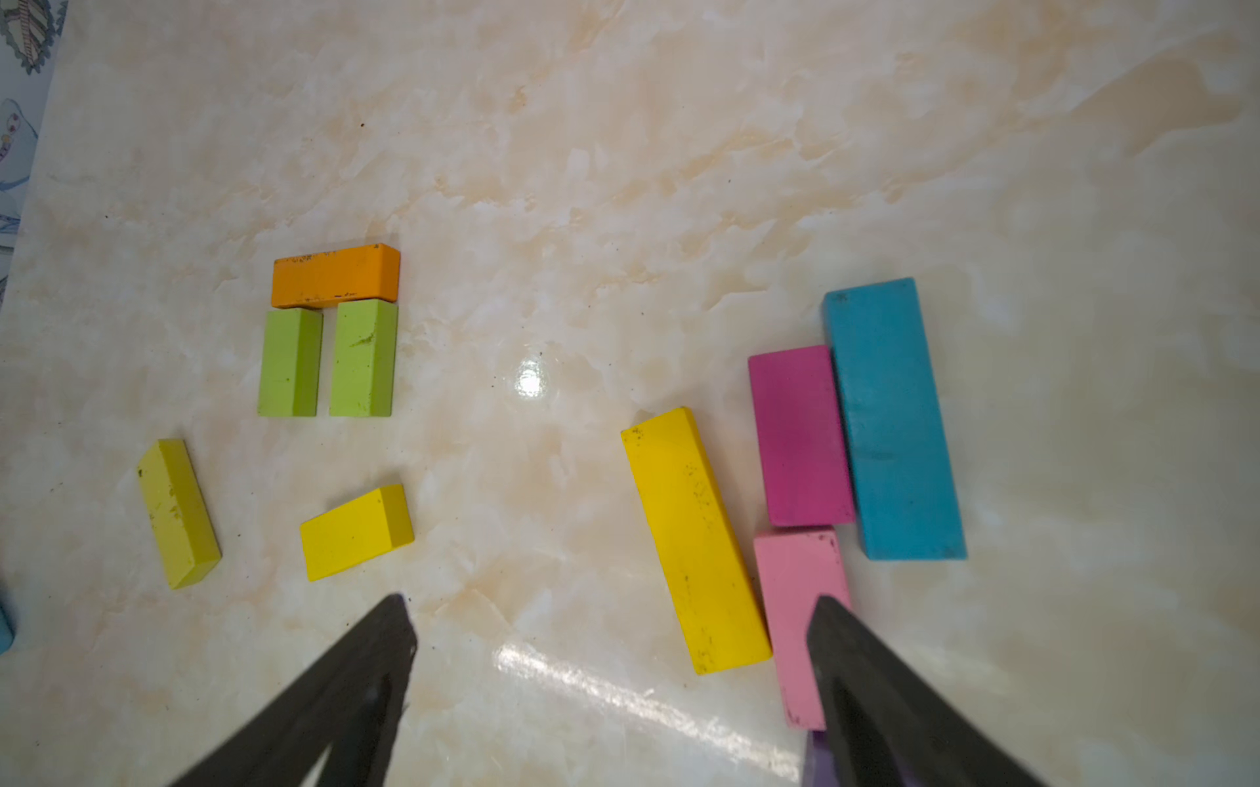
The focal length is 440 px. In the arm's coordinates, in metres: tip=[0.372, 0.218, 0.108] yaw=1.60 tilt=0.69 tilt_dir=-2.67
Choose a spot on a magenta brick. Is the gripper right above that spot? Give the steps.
Magenta brick: at (798, 435)
Spot straight below the gripper: (690, 553)
Offset right in the picture: about 0.041 m
Offset up in the picture: about 0.043 m
Picture right, in the arm's axes = (cos(yaw), sin(yaw)) = (cos(1.60), sin(1.60)) = (-0.029, 1.000)
Picture up, in the arm's axes = (-sin(yaw), cos(yaw)) = (-1.000, -0.029)
Move = offset right * picture right + offset up * picture up = 0.041 * (-0.029, 1.000) + 0.043 * (-1.000, -0.029) = (-0.044, 0.040) m
Goal = tip + move = (0.372, 0.218) + (-0.044, 0.040) = (0.328, 0.258) m
Length of the move = sqrt((-0.044)^2 + 0.040^2) = 0.059 m
Lined up (within 0.02 m)? 0.059 >= 0.02, so no
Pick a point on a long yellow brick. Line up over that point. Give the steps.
Long yellow brick: at (694, 540)
Spot straight below the gripper: (690, 553)
Offset right in the picture: about 0.001 m
Offset up in the picture: about 0.005 m
Picture right, in the arm's axes = (cos(yaw), sin(yaw)) = (cos(1.60), sin(1.60)) = (-0.029, 1.000)
Picture up, in the arm's axes = (-sin(yaw), cos(yaw)) = (-1.000, -0.029)
Move = offset right * picture right + offset up * picture up = 0.001 * (-0.029, 1.000) + 0.005 * (-1.000, -0.029) = (-0.005, 0.001) m
Goal = tip + move = (0.372, 0.218) + (-0.005, 0.001) = (0.367, 0.219) m
Length of the move = sqrt((-0.005)^2 + 0.001^2) = 0.005 m
Lined up to begin with (within 0.02 m)? 0.005 < 0.02, so yes
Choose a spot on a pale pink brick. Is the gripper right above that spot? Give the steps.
Pale pink brick: at (798, 599)
Spot straight below the gripper: (690, 553)
Offset right in the picture: about 0.039 m
Offset up in the picture: about -0.011 m
Picture right, in the arm's axes = (cos(yaw), sin(yaw)) = (cos(1.60), sin(1.60)) = (-0.029, 1.000)
Picture up, in the arm's axes = (-sin(yaw), cos(yaw)) = (-1.000, -0.029)
Move = offset right * picture right + offset up * picture up = 0.039 * (-0.029, 1.000) + (-0.011) * (-1.000, -0.029) = (0.010, 0.039) m
Goal = tip + move = (0.372, 0.218) + (0.010, 0.039) = (0.382, 0.257) m
Length of the move = sqrt(0.010^2 + 0.039^2) = 0.040 m
Lined up (within 0.02 m)? 0.040 >= 0.02, so no
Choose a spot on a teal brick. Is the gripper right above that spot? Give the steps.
Teal brick: at (892, 423)
Spot straight below the gripper: (690, 553)
Offset right in the picture: about 0.072 m
Offset up in the picture: about 0.047 m
Picture right, in the arm's axes = (cos(yaw), sin(yaw)) = (cos(1.60), sin(1.60)) = (-0.029, 1.000)
Picture up, in the arm's axes = (-sin(yaw), cos(yaw)) = (-1.000, -0.029)
Move = offset right * picture right + offset up * picture up = 0.072 * (-0.029, 1.000) + 0.047 * (-1.000, -0.029) = (-0.049, 0.071) m
Goal = tip + move = (0.372, 0.218) + (-0.049, 0.071) = (0.323, 0.289) m
Length of the move = sqrt((-0.049)^2 + 0.071^2) = 0.086 m
Lined up (within 0.02 m)? 0.086 >= 0.02, so no
